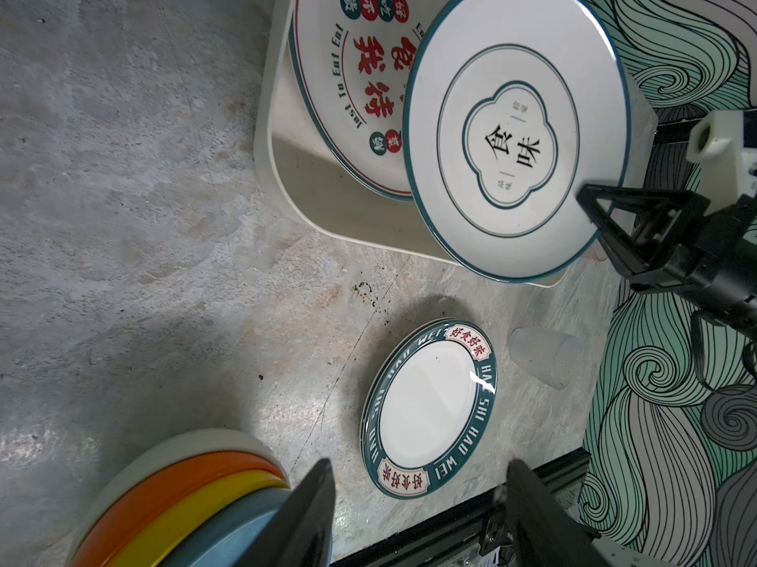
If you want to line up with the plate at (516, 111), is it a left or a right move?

Right

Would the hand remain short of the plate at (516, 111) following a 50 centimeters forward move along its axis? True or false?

False

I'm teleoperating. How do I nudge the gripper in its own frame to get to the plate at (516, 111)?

Right 7.9 centimeters, then up 9.4 centimeters, then forward 21.5 centimeters

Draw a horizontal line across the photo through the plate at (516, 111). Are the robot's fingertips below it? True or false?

True

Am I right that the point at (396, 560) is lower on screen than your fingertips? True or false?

True

